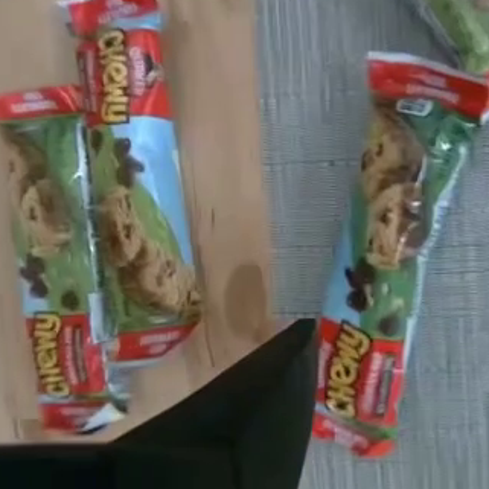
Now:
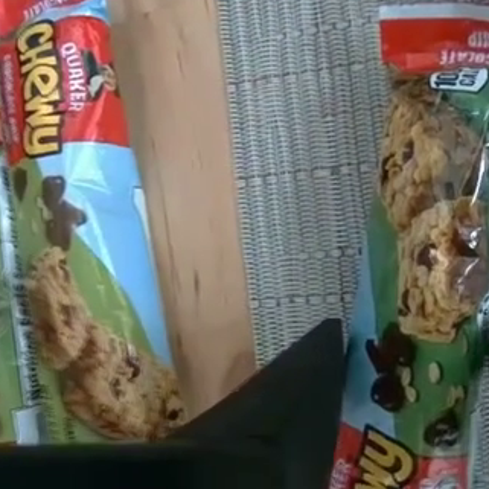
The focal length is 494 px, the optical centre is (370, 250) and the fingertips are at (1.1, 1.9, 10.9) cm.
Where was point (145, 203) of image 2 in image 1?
[179, 159]
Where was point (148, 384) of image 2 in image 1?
[180, 280]
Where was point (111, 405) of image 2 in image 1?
[155, 292]
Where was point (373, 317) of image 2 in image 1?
[350, 253]
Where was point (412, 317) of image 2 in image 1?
[374, 254]
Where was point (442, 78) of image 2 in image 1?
[404, 104]
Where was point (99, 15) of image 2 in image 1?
[155, 28]
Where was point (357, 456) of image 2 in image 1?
[335, 339]
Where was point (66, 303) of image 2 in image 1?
[127, 224]
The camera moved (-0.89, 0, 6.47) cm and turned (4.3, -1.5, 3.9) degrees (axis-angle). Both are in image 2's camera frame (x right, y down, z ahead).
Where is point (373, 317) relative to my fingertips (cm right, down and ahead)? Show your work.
Match in image 1: (350, 253)
Lens distortion: small
Without the rotation = (350, 253) rotated by (-4.3, 1.5, -3.9) degrees = (364, 291)
Disparity in y = 291 − 317 = -26 px
Pixels from centre = 291 − 250 = 41 px
Depth = (focal length × move down − pixels from centre × move ahead) ÷ disparity = (494 × 0 − 41 × 6.47) ÷ (-26) = (0 − 265.27) ÷ (-26) = -265.27 ÷ (-26) = 10.2 cm
Right of the camera = (x − centre x) × depth ÷ focal length = (373 − 370) × 10.2 ÷ 494 = 0.1 cm
Down from the camera = (y − centre y) × depth ÷ focal length = (317 − 250) × 10.2 ÷ 494 = 1.4 cm
Offset = (right, down, depth) − fingertips = (0.1, 1.4, 10.2) − (1.1, 1.9, 10.9) = (-1.0, -0.5, -0.7) cm
Is that point where the fingertips would close? yes
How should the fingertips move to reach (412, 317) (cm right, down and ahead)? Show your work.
Match in image 1: (374, 254)
Lens distortion: small
Without the rotation = (374, 254) rotated by (-4.3, 1.5, -3.9) degrees = (389, 290)
Disparity in y = 290 − 317 = -27 px
Pixels from centre = 290 − 250 = 40 px
Depth = (focal length × move down − pixels from centre × move ahead) ÷ disparity = (494 × 0 − 40 × 6.47) ÷ (-27) = (0 − 258.8) ÷ (-27) = -258.8 ÷ (-27) = 9.6 cm
Right of the camera = (x − centre x) × depth ÷ focal length = (412 − 370) × 9.6 ÷ 494 = 0.8 cm
Down from the camera = (y − centre y) × depth ÷ focal length = (317 − 250) × 9.6 ÷ 494 = 1.3 cm
Offset = (right, down, depth) − fingertips = (0.8, 1.3, 9.6) − (1.1, 1.9, 10.9) = (-0.3, -0.6, -1.3) cm
Is that point where the fingertips would close? yes
